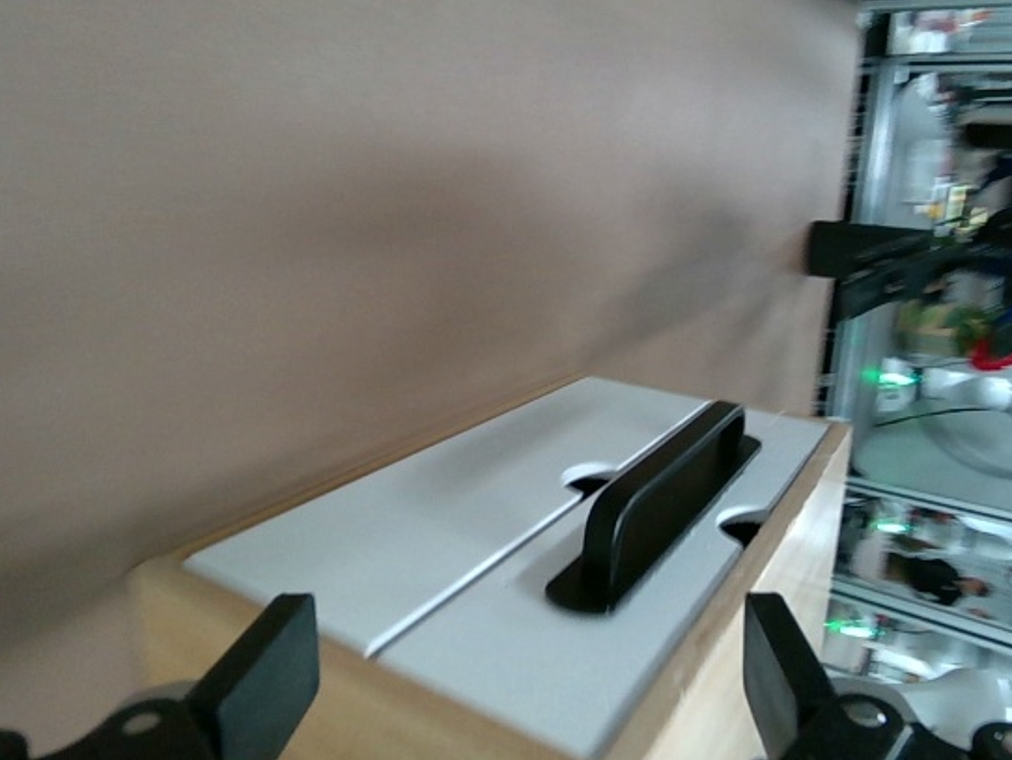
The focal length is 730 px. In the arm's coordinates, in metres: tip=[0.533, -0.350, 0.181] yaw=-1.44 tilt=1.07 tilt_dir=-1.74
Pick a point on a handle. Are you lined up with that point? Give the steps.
Handle: at (656, 505)
Where the gripper would land if lowered straight down: (79, 427)
Error right in the picture ≈ 0.134 m
Error up in the picture ≈ -0.059 m
Picture right, in the arm's axes = (cos(yaw), sin(yaw)) = (cos(-1.44), sin(-1.44)) = (0.130, -0.991)
Picture up, in the arm's axes = (-sin(yaw), cos(yaw)) = (0.991, 0.130)
Move = error right × picture right + error up × picture up = 0.134 × (0.130, -0.991) + (-0.059) × (0.991, 0.130) = (-0.041, -0.140) m
New position = tip + move = (0.533, -0.350) + (-0.041, -0.140) = (0.492, -0.490) m
Distance to move = √((-0.041)² + (-0.140)²) = 0.146 m
Lined up (within 0.02 m)? 0.146 ≥ 0.02, so no
